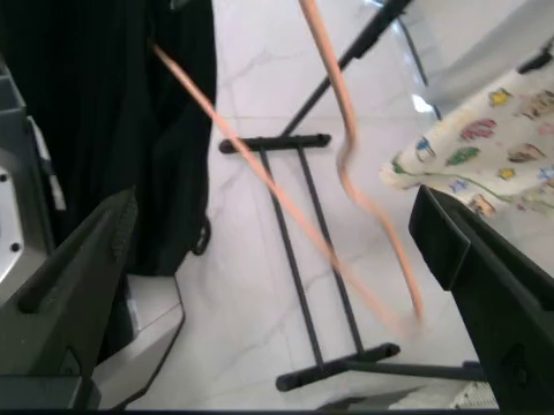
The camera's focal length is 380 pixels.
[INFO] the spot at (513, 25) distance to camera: 49 in
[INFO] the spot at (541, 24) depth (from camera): 44 in
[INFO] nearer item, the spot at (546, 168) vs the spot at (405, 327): The spot at (546, 168)
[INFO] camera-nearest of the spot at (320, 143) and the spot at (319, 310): The spot at (319, 310)
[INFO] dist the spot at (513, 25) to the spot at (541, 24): 5 in
